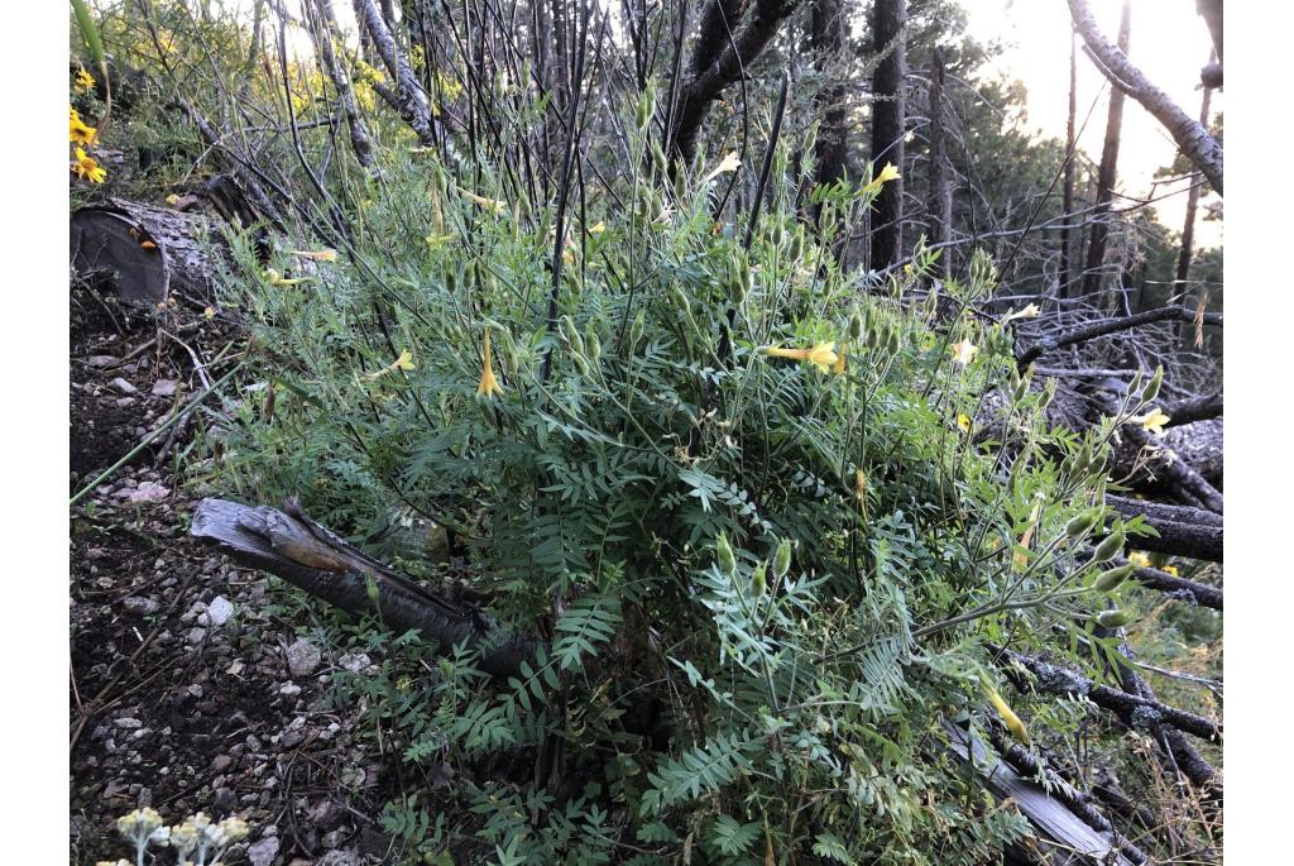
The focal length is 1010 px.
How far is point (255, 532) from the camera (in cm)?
108.3
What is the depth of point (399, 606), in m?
1.21
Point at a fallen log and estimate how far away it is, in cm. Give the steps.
Location: (354, 579)
Endpoints: (199, 506), (530, 656)
Apparent span = sqrt((530 - 199)^2 + (656 - 506)^2) = 363 px
True span ≈ 42.0 cm
Depth = focal length * true span / apparent span = 1010 * 42.0 / 363 = 116.9 cm
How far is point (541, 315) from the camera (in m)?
1.02
